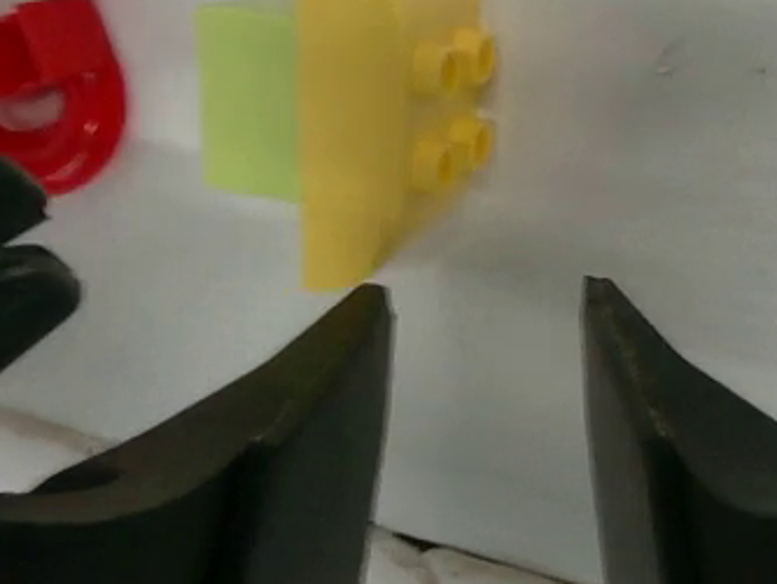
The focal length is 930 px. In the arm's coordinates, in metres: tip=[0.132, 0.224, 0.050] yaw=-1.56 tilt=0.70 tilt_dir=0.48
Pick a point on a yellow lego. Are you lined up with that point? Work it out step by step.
Yellow lego: at (379, 94)
Spot straight below the gripper: (547, 244)
Offset right in the picture ≈ -0.015 m
Offset up in the picture ≈ 0.034 m
Picture right, in the arm's axes = (cos(yaw), sin(yaw)) = (cos(-1.56), sin(-1.56)) = (0.011, -1.000)
Picture up, in the arm's axes = (-sin(yaw), cos(yaw)) = (1.000, 0.011)
Move = offset right × picture right + offset up × picture up = -0.015 × (0.011, -1.000) + 0.034 × (1.000, 0.011) = (0.034, 0.015) m
New position = tip + move = (0.132, 0.224) + (0.034, 0.015) = (0.166, 0.239) m
Length of the move = √(0.034² + 0.015²) = 0.037 m
Lined up (within 0.02 m)? 0.037 ≥ 0.02, so no
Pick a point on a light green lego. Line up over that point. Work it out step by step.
Light green lego: at (246, 99)
Spot straight below the gripper: (547, 244)
Offset right in the picture ≈ -0.041 m
Offset up in the picture ≈ 0.031 m
Picture right, in the arm's axes = (cos(yaw), sin(yaw)) = (cos(-1.56), sin(-1.56)) = (0.011, -1.000)
Picture up, in the arm's axes = (-sin(yaw), cos(yaw)) = (1.000, 0.011)
Move = offset right × picture right + offset up × picture up = -0.041 × (0.011, -1.000) + 0.031 × (1.000, 0.011) = (0.031, 0.041) m
New position = tip + move = (0.132, 0.224) + (0.031, 0.041) = (0.163, 0.265) m
Length of the move = √(0.031² + 0.041²) = 0.051 m
Lined up to begin with (within 0.02 m)? 0.051 ≥ 0.02, so no
